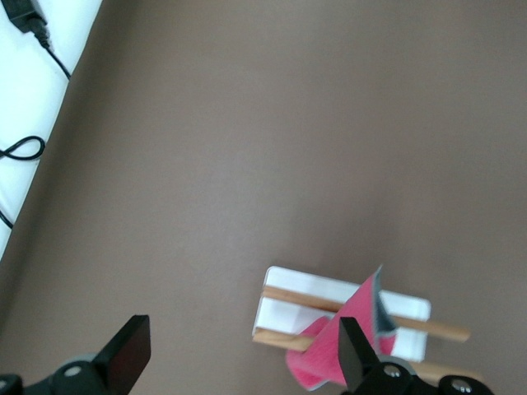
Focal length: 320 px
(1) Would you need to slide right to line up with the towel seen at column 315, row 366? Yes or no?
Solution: Yes.
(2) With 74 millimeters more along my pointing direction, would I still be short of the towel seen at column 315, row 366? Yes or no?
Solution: Yes.
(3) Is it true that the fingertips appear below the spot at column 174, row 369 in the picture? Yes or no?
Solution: No.
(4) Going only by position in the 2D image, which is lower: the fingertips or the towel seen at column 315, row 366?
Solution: The towel seen at column 315, row 366.
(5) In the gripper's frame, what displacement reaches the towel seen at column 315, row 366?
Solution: 59 millimeters right, 115 millimeters down, 141 millimeters forward.
